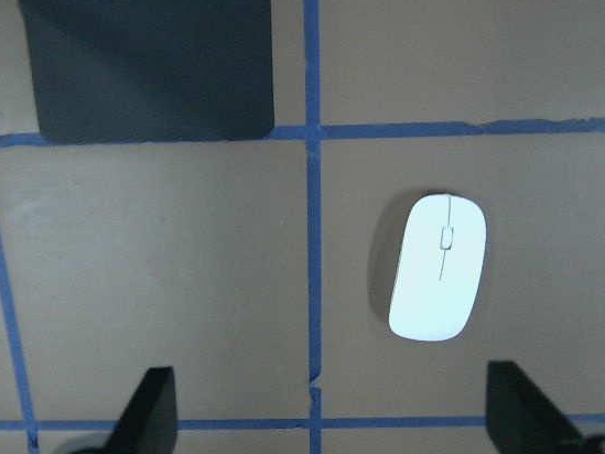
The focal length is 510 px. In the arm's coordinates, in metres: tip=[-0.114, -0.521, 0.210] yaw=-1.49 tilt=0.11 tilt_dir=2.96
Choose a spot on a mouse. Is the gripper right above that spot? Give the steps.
Mouse: pixel (440, 263)
Going straight down, the gripper lands at: (315, 207)
Error right in the image ≈ 0.085 m
Error up in the image ≈ -0.037 m
Image right, in the arm's axes = (cos(yaw), sin(yaw)) = (cos(-1.49), sin(-1.49)) = (0.081, -0.997)
Image up, in the arm's axes = (-sin(yaw), cos(yaw)) = (0.997, 0.081)
Move = error right × image right + error up × image up = 0.085 × (0.081, -0.997) + (-0.037) × (0.997, 0.081) = (-0.030, -0.088) m
Goal = tip + move = (-0.114, -0.521) + (-0.030, -0.088) = (-0.144, -0.609) m
Length of the move = √((-0.030)² + (-0.088)²) = 0.093 m
Lined up (within 0.02 m)? 0.093 ≥ 0.02, so no
